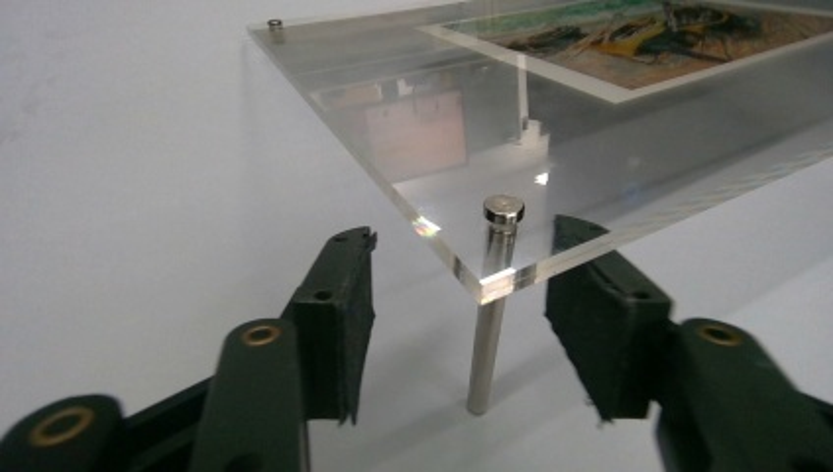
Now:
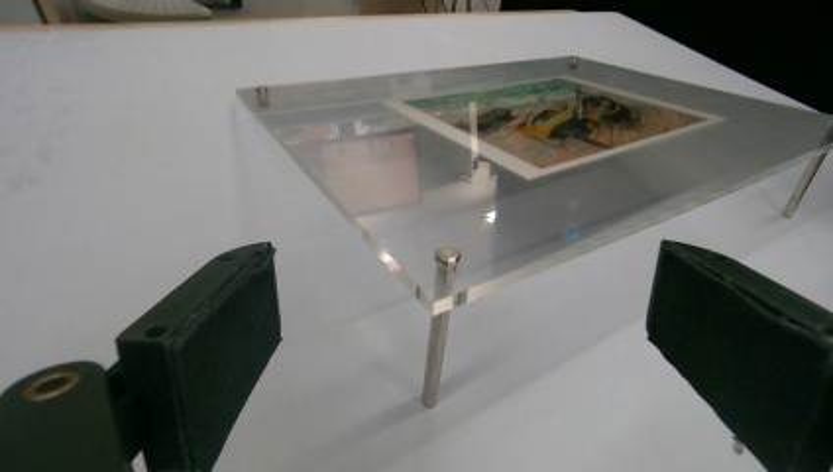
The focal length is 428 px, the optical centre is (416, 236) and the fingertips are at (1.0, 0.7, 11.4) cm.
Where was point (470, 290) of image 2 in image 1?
[539, 264]
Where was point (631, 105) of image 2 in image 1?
[744, 13]
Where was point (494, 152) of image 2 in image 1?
[561, 73]
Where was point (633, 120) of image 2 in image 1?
[751, 29]
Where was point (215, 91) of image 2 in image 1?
[223, 28]
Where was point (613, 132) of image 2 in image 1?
[727, 44]
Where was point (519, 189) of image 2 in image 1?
[595, 127]
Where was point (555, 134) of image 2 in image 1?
[644, 50]
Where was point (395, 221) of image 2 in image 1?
[436, 186]
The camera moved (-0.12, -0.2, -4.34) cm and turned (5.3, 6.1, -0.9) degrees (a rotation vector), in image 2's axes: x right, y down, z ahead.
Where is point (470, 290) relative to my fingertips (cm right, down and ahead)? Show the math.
Same point in image 1: (539, 264)
Lens distortion: small
Corrected for the turn = (539, 264) rotated by (-5.3, -6.1, 0.9) degrees = (491, 305)
Parallax in x = 491 - 470 = 21 px
Pixels from centre = 491 - 416 = 75 px
Depth = (focal length * move right - pixels from centre * move ahead) / parallax = (428 * (-0.12) - 75 * (-4.34)) / 21 = (-51.36 - (-325.5)) / 21 = 274.14 / 21 = 13.1 cm
Right of the camera = (x - centre x) * depth / focal length = (470 - 416) * 13.1 / 428 = 1.7 cm
Down from the camera = (y - centre y) * depth / focal length = (290 - 236) * 13.1 / 428 = 1.7 cm
Offset = (right, down, depth) - fingertips = (1.7, 1.7, 13.1) - (1.0, 0.7, 11.4) = (0.7, 1.0, 1.7) cm
Between the fingers? maybe
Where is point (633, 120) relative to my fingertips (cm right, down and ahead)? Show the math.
Same point in image 1: (751, 29)
Lens distortion: small
Corrected for the turn = (751, 29) rotated by (-5.3, -6.1, 0.9) degrees = (675, 93)
Parallax in x = 675 - 633 = 42 px
Pixels from centre = 675 - 416 = 259 px
Depth = (focal length * move right - pixels from centre * move ahead) / parallax = (428 * (-0.12) - 259 * (-4.34)) / 42 = (-51.36 - (-1124.06)) / 42 = 1072.7 / 42 = 25.5 cm
Right of the camera = (x - centre x) * depth / focal length = (633 - 416) * 25.5 / 428 = 12.9 cm
Down from the camera = (y - centre y) * depth / focal length = (120 - 236) * 25.5 / 428 = -6.9 cm
Offset = (right, down, depth) - fingertips = (12.9, -6.9, 25.5) - (1.0, 0.7, 11.4) = (11.9, -7.6, 14.1) cm
Between the fingers? no
